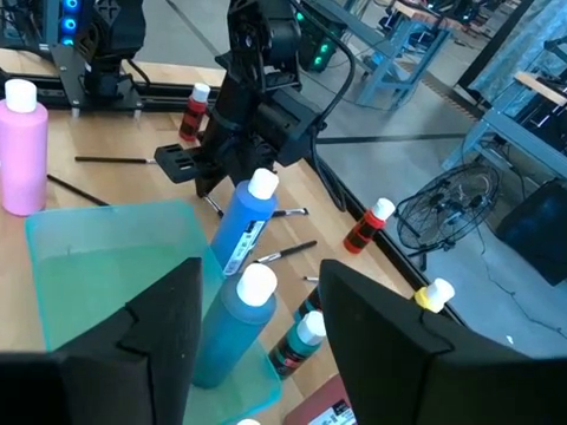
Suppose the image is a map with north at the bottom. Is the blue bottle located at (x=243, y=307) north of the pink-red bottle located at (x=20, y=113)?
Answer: yes
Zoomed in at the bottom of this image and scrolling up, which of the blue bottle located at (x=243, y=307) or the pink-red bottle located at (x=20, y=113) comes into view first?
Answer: the blue bottle
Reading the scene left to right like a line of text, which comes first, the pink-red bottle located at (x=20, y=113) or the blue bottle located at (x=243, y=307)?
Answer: the pink-red bottle
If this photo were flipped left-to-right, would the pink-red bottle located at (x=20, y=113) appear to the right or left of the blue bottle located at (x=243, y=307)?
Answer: right
